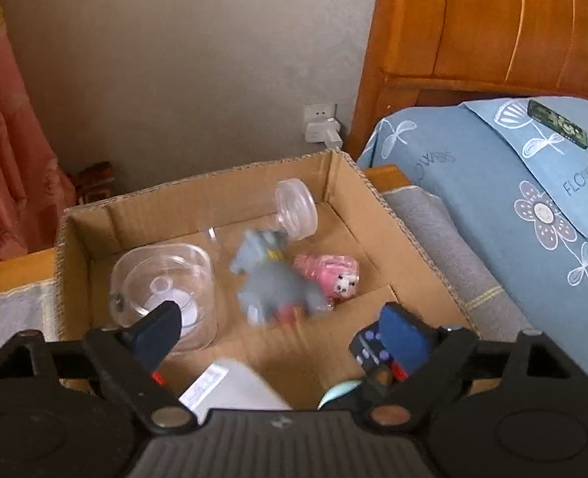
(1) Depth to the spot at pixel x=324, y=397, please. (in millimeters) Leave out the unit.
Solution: 234
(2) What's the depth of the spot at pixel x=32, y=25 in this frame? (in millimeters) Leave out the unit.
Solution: 515
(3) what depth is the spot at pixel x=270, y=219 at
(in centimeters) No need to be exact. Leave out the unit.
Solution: 36
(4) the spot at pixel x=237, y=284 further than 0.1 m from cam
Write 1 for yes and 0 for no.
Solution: 1
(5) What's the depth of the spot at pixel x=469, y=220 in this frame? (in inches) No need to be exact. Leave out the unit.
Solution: 22
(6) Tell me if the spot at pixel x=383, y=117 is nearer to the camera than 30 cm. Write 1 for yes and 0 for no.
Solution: 0
